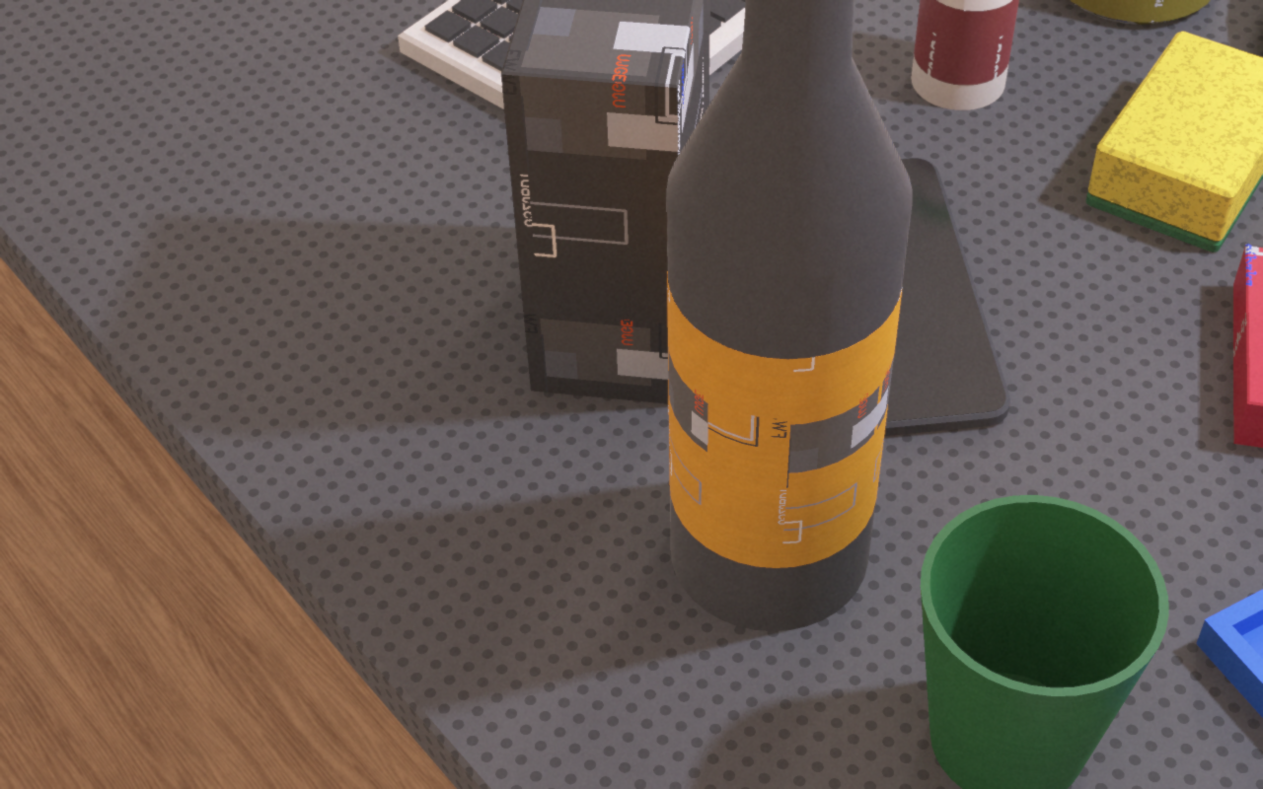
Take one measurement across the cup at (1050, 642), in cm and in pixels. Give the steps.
Actual size ≈ 7.3 cm
Edge pixels: (924, 642), (1160, 642)
Size in the image = 1160 - 924 = 236 px
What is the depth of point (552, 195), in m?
0.692
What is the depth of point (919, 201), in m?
0.836
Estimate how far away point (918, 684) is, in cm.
68.1
